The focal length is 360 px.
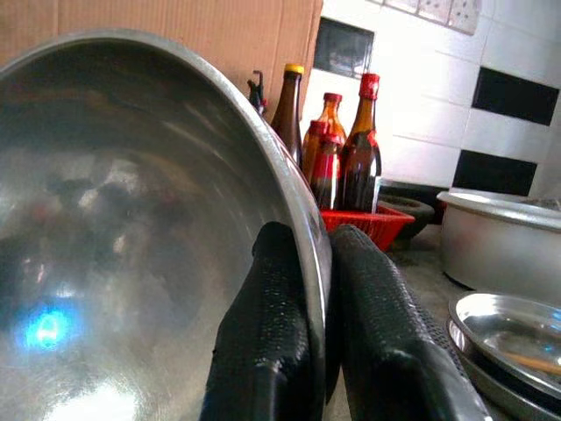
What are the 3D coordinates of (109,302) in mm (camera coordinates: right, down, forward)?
(-64, 36, 132)

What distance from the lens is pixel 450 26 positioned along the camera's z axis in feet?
2.543

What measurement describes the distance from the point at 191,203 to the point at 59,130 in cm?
5.4

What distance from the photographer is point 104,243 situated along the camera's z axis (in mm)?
134

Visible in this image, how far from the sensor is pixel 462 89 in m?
0.816

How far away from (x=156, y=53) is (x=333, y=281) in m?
0.071

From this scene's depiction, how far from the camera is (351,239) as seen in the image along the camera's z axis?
0.082 m

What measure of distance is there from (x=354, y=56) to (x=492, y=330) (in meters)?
0.564

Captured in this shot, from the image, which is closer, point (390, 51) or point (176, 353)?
point (176, 353)

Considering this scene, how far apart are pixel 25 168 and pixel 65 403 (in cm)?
8.4

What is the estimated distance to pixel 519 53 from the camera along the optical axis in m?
0.848

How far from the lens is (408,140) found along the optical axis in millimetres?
792

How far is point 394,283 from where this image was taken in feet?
0.215

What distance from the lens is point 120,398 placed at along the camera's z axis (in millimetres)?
125

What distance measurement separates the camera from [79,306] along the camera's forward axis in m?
0.133

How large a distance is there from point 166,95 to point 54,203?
6.4 cm

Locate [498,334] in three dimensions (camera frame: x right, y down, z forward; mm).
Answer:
(204, 120, 332)

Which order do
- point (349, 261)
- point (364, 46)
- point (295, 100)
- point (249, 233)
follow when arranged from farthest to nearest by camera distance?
point (364, 46), point (295, 100), point (249, 233), point (349, 261)

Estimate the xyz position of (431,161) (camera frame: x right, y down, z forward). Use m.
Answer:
(0.349, -0.104, 0.825)

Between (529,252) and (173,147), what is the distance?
47.4 centimetres

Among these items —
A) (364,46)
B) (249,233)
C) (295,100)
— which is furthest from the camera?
(364,46)

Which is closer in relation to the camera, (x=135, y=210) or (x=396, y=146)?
(x=135, y=210)

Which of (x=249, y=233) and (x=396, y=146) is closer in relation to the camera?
(x=249, y=233)
